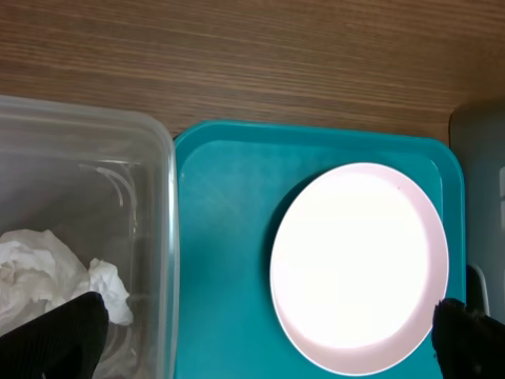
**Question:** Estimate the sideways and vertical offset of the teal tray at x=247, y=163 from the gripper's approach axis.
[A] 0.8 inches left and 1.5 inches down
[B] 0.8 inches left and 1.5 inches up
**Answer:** A

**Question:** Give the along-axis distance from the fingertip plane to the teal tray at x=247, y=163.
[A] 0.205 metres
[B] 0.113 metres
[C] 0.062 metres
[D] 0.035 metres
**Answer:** A

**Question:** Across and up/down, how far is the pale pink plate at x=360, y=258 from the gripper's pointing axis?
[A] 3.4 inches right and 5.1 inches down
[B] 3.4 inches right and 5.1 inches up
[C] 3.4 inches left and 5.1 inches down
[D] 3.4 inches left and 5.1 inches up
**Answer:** A

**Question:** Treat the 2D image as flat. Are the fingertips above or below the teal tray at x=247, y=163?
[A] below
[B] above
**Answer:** A

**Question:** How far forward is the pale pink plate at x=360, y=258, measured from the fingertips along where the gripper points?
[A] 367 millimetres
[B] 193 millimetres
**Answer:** B

